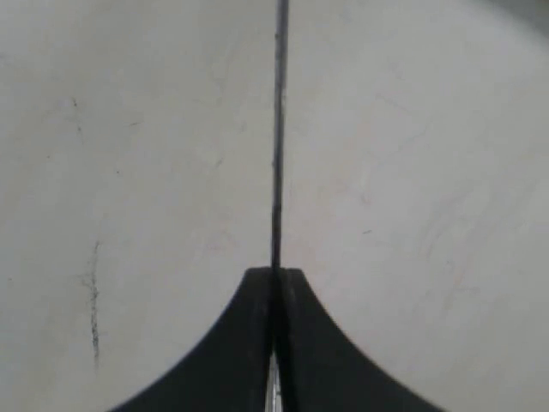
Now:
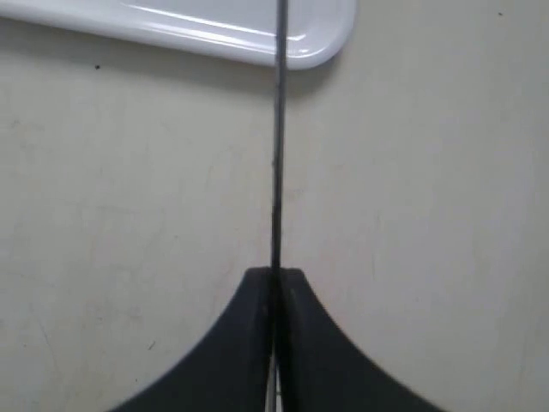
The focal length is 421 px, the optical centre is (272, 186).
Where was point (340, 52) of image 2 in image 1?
out of view
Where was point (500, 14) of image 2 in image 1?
out of view
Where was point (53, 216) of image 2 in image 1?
[338, 86]
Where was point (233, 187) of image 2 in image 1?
[498, 123]
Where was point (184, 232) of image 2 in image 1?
[436, 145]
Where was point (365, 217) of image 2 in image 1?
out of view
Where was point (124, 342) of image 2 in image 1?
[348, 218]
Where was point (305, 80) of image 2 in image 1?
out of view
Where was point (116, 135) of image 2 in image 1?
[418, 33]
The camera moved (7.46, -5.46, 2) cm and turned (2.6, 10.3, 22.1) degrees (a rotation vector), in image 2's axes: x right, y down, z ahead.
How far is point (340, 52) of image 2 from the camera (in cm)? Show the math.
In image 1: out of view, so can't triangulate
Depth by eye ~ 22.1 cm
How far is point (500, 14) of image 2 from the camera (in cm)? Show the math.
In image 1: out of view, so can't triangulate
Depth by eye ~ 24.4 cm
